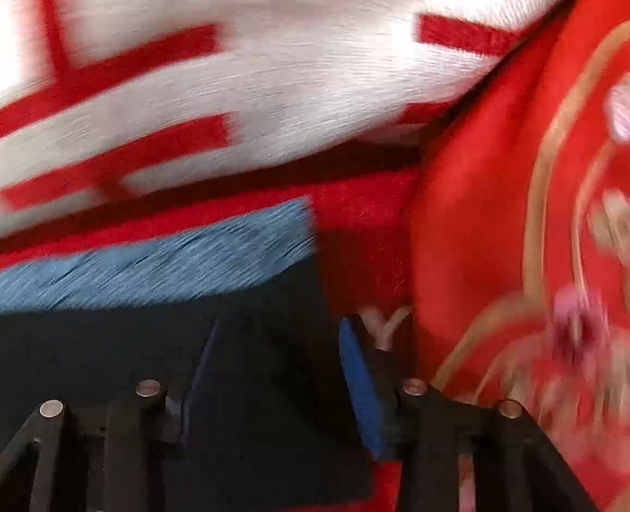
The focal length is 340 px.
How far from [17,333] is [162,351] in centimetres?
10.3

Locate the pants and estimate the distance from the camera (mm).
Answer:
(124, 358), 144 mm

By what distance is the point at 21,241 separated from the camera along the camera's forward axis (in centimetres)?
15.9

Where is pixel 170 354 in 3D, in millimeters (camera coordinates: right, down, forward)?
(-70, 49, 147)

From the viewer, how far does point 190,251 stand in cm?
15.8

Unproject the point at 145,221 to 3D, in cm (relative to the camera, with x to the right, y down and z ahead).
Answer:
(-9.4, -1.9, 16.9)

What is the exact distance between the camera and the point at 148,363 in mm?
145

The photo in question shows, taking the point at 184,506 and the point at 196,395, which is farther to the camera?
the point at 184,506

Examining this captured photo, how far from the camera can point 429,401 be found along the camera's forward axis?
0.078 m

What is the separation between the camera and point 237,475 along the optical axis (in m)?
0.136

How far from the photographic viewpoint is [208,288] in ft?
0.514

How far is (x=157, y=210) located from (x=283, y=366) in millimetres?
108

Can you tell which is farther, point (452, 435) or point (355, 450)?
point (355, 450)

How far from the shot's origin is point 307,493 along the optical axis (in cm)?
13.7

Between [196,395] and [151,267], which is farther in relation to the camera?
[151,267]

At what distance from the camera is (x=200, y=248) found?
6.25 inches

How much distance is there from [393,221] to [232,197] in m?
0.089

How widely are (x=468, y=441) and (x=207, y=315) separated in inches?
4.96
